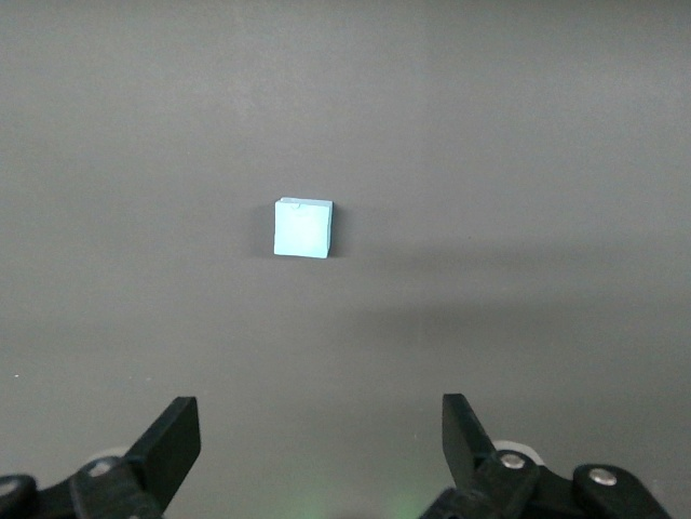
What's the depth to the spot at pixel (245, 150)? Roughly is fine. 51 cm
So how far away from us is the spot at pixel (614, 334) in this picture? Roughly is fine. 56 cm
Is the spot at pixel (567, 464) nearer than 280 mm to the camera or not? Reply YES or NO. NO
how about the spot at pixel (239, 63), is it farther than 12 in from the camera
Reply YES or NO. YES
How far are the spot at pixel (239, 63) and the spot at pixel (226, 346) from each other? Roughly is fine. 36 cm
